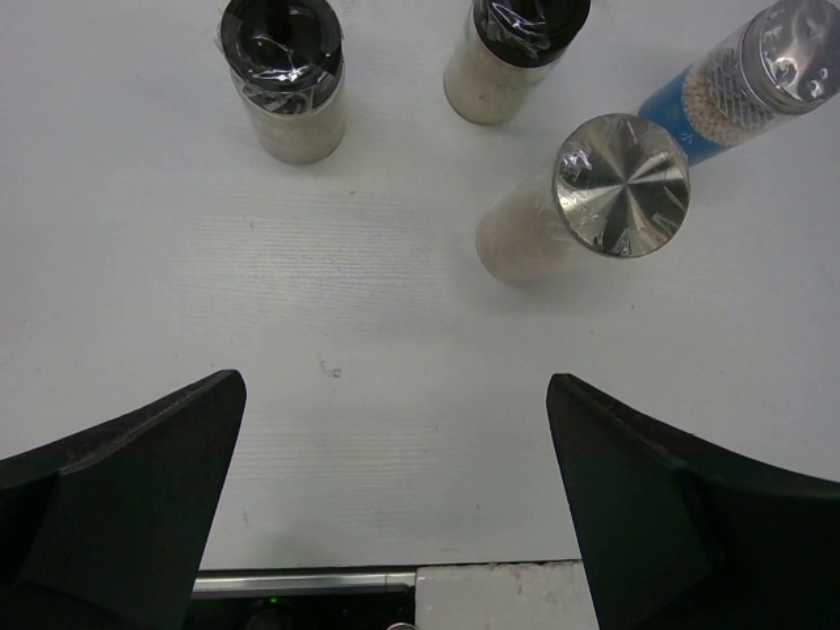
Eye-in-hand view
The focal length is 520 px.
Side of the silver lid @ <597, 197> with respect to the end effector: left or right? right
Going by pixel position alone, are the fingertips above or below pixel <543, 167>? Below
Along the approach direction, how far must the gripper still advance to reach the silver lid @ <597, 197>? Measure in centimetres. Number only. 10.9
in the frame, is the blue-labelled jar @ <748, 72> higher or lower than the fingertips Higher
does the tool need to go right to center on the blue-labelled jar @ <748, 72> Yep
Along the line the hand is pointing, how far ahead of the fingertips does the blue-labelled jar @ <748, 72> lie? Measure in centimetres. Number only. 18.4
